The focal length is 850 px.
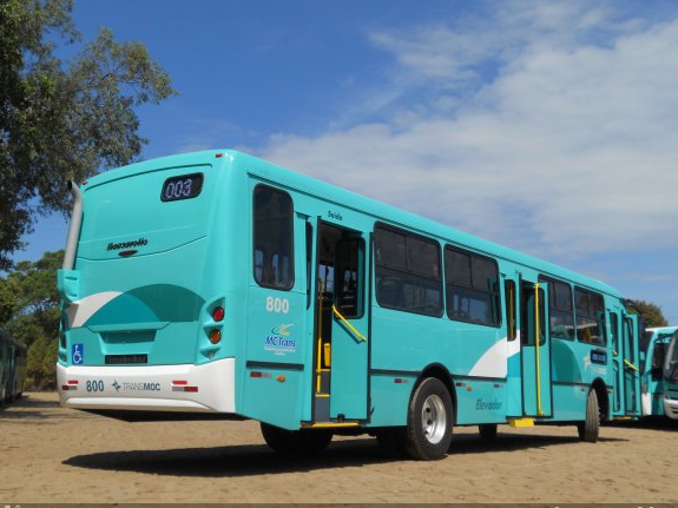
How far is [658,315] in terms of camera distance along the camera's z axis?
232 ft

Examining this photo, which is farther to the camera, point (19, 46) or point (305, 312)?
point (19, 46)

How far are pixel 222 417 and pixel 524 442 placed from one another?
9.25 m

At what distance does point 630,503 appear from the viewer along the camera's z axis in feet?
25.0

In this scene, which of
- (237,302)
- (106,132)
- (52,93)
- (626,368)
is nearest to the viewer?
(237,302)

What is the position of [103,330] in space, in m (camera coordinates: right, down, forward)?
(-2.53, 0.82, 9.20)

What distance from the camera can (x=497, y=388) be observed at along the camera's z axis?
514 inches

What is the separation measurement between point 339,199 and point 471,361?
3703mm

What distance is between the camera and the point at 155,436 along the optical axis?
54.7ft

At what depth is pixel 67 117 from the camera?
86.9ft

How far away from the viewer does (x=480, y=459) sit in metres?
12.0

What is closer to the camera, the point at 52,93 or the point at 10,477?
the point at 10,477

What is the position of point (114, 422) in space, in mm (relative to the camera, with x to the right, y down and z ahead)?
(-5913, 4451, 22597)

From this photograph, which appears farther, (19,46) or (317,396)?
(19,46)

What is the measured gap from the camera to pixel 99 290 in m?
9.33

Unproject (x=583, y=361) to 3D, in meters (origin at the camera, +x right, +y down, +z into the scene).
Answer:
(4.61, 2.03, 16.00)

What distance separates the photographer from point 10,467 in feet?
32.2

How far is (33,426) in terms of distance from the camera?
2043 cm

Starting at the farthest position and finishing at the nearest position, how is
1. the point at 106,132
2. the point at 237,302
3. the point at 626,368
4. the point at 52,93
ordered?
1. the point at 106,132
2. the point at 52,93
3. the point at 626,368
4. the point at 237,302

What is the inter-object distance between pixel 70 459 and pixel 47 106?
15.3 meters

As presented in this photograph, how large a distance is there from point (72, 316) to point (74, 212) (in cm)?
121

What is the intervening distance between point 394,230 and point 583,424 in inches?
294

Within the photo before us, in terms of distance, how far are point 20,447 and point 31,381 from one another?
70568mm
